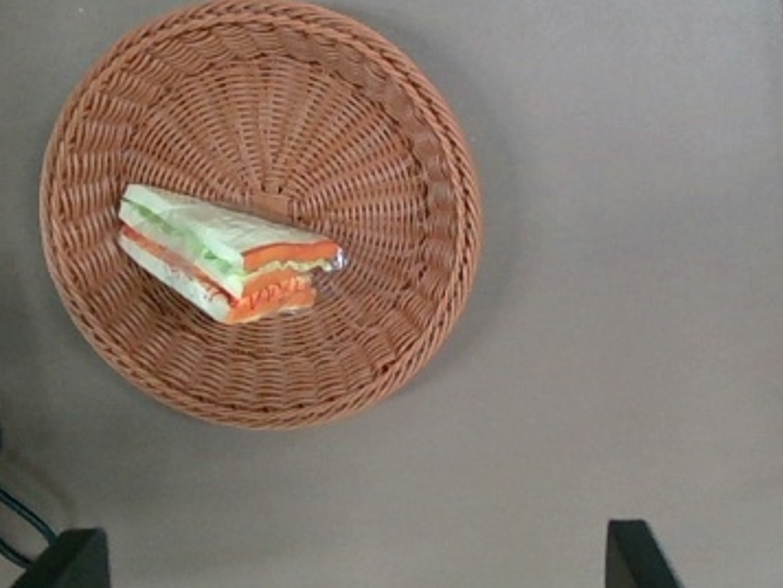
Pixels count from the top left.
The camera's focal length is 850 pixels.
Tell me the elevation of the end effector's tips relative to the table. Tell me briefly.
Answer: I'd estimate 47.2 cm.
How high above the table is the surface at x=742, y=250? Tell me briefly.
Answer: Its height is 0.0 cm.
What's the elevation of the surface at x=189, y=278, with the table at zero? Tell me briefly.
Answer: It's 8.3 cm up.
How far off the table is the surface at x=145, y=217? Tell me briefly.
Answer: Its height is 4.2 cm.
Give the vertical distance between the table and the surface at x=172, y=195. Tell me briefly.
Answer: Its height is 2.1 cm.
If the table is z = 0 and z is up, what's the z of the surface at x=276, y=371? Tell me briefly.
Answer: Its height is 2.2 cm.
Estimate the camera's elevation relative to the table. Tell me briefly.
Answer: It's 62.2 cm up.
